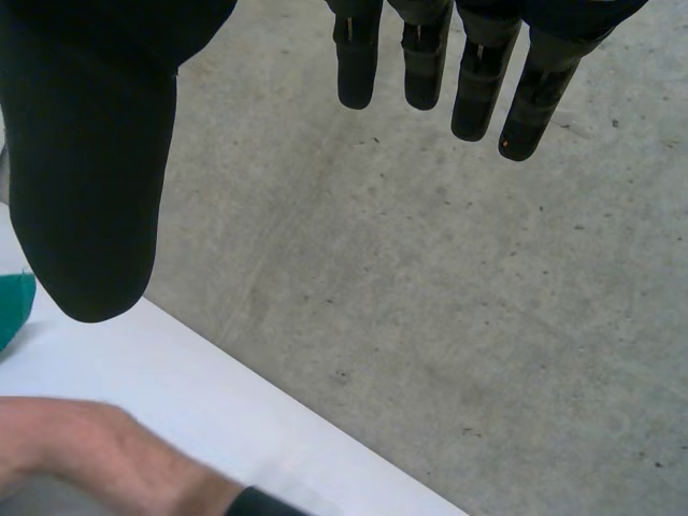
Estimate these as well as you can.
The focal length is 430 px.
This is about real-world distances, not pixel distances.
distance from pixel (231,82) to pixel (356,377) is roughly fifty-three centimetres
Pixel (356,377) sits sixty-seven centimetres from the camera.
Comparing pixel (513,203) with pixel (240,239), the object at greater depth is pixel (240,239).
